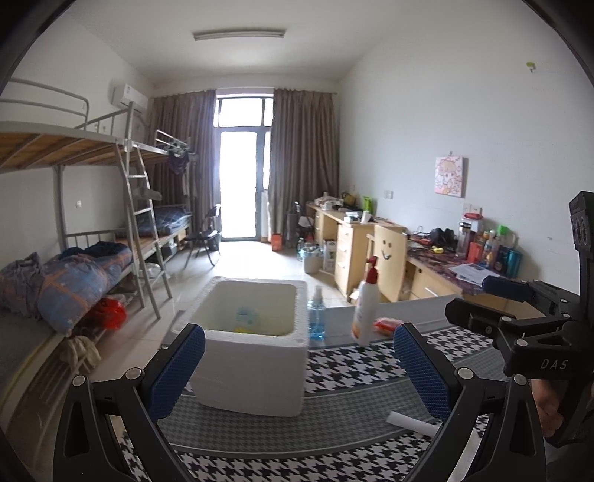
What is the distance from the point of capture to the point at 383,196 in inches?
93.05

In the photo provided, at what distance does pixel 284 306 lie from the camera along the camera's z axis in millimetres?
395

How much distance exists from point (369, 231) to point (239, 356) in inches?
71.82

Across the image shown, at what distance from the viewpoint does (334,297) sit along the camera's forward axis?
7.332ft

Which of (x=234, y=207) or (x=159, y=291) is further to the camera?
(x=234, y=207)

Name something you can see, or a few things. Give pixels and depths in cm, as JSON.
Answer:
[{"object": "houndstooth table cloth", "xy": [353, 371], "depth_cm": 39.0}, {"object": "red packet", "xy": [386, 324], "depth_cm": 50.3}, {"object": "white foam box", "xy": [253, 356], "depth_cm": 24.3}]

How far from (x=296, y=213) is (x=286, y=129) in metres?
1.464

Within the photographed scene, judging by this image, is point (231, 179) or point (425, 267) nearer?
point (425, 267)

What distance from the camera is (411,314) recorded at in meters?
0.582

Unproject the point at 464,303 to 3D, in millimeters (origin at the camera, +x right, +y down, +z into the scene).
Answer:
(105, 29, 116)

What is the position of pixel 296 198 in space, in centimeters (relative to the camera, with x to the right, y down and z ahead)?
(-4.6, -100.1, 373.7)

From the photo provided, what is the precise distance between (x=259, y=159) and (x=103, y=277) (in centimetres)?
317.7

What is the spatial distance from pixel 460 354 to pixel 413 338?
0.487m

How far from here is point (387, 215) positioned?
2302 mm

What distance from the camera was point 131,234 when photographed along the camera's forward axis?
1531 mm

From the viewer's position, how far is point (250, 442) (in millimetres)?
240

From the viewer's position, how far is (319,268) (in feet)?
9.137

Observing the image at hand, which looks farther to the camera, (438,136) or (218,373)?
(438,136)
